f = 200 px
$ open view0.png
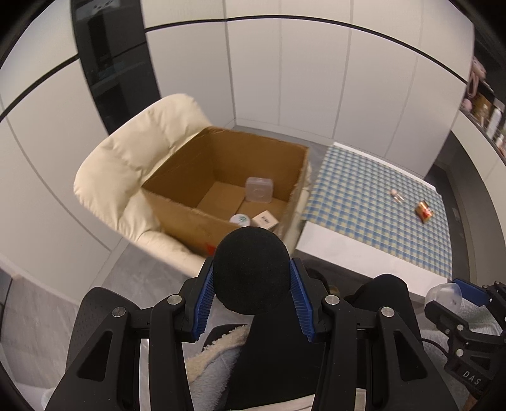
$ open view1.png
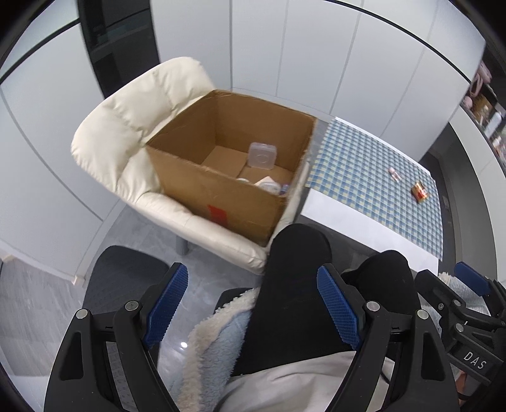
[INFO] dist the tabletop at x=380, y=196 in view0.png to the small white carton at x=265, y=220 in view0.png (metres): 0.409
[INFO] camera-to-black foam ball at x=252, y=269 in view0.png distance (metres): 0.106
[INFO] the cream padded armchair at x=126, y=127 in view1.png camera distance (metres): 0.389
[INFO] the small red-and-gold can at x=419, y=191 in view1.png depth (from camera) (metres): 0.496
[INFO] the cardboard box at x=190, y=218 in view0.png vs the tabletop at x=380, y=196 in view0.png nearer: cardboard box
